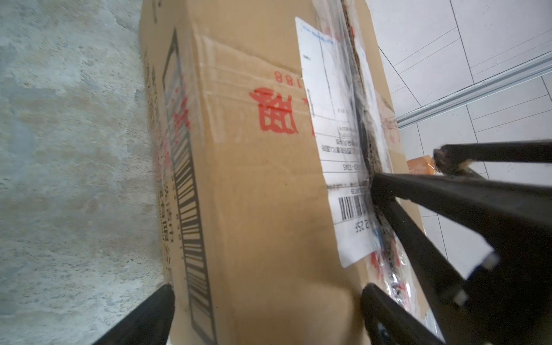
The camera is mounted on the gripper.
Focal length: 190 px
(1) Is the camera closer to the surface at x=387, y=164 than to the surface at x=211, y=304? True or false?
Solution: False.
(2) Which is at a greater distance from the camera, the surface at x=264, y=266 or the surface at x=490, y=128?
Solution: The surface at x=490, y=128.
(3) Tell which is farther away: the surface at x=444, y=75 or the surface at x=367, y=295.
Solution: The surface at x=444, y=75.
(4) Is the surface at x=156, y=239 at less than 26 centimetres from the camera? True or false?
Solution: True.
(5) How much distance lies between the surface at x=444, y=75 and the surface at x=490, y=128, point to point?
Solution: 19.4 centimetres.
(6) Roughly how far is the surface at x=387, y=164 from the surface at x=264, y=266 in the actual scene?
Solution: 10.8 centimetres.
